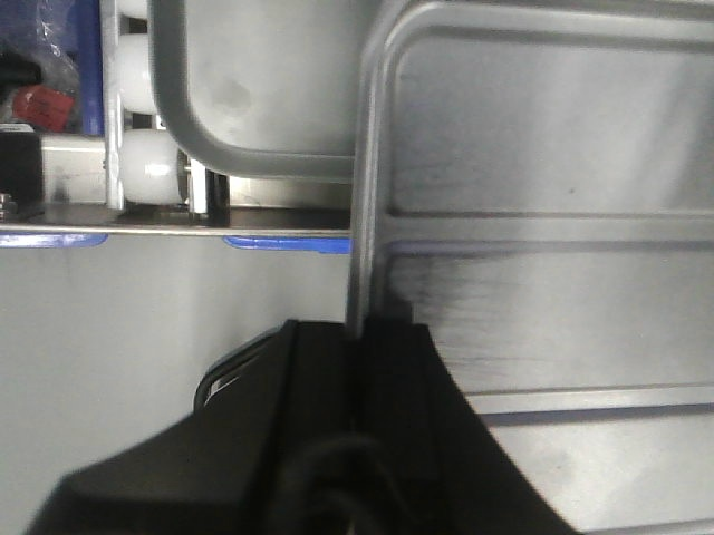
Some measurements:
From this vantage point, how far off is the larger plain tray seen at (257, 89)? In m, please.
0.232 meters or so.
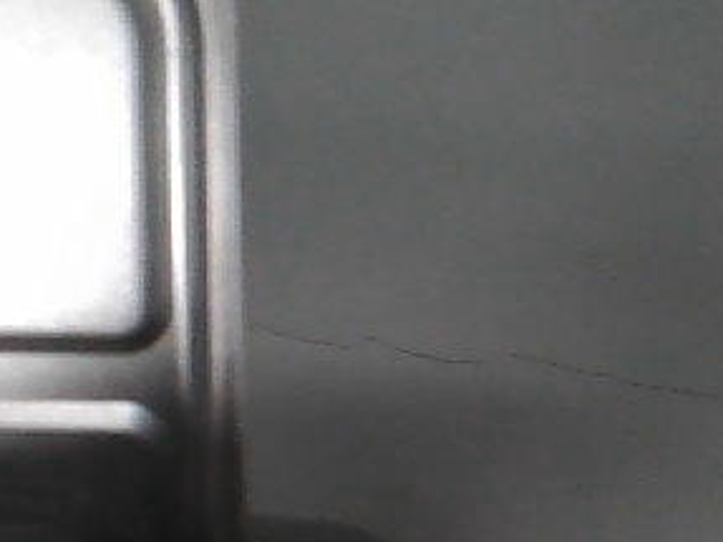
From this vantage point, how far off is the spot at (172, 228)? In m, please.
0.114 meters or so.
